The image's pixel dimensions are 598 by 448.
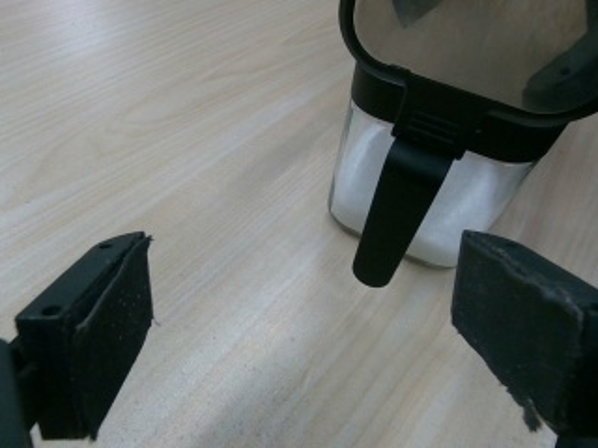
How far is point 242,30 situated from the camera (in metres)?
0.342

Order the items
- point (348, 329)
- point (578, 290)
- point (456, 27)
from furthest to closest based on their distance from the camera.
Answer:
point (348, 329) → point (456, 27) → point (578, 290)

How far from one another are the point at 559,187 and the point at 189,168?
8.34 inches

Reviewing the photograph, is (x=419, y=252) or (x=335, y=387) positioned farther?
(x=419, y=252)

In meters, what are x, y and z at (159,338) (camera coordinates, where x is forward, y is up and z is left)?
(0.155, -0.045, 0.054)

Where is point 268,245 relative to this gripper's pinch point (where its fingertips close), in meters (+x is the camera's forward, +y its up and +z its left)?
(0.077, -0.003, 0.016)

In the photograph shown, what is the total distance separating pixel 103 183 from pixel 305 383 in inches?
5.63

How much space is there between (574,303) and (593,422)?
0.021 meters

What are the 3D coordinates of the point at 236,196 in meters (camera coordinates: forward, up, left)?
(0.210, 0.014, 0.033)

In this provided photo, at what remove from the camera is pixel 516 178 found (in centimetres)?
15.4

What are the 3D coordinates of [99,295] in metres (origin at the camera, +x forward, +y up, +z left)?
(0.072, -0.013, 0.036)

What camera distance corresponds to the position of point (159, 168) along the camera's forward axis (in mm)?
217

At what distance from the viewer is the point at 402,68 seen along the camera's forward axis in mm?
118

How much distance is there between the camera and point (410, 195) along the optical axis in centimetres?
13.2

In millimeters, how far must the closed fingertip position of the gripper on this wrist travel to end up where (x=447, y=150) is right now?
53

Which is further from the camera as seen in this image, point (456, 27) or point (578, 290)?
point (456, 27)

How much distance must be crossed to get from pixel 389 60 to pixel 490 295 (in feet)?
0.231

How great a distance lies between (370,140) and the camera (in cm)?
16.0

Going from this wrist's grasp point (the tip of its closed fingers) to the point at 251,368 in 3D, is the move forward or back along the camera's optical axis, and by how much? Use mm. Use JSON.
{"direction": "forward", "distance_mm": 38}

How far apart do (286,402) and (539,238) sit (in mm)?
154

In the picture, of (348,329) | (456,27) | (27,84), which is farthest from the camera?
(27,84)

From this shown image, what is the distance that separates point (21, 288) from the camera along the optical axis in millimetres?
161

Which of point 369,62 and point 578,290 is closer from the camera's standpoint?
point 578,290

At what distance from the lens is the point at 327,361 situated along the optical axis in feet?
0.515

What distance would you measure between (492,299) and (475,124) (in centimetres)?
5.5

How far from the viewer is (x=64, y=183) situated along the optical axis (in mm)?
202

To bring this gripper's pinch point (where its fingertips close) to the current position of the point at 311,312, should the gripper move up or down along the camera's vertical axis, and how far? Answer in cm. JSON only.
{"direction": "down", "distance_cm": 3.0}
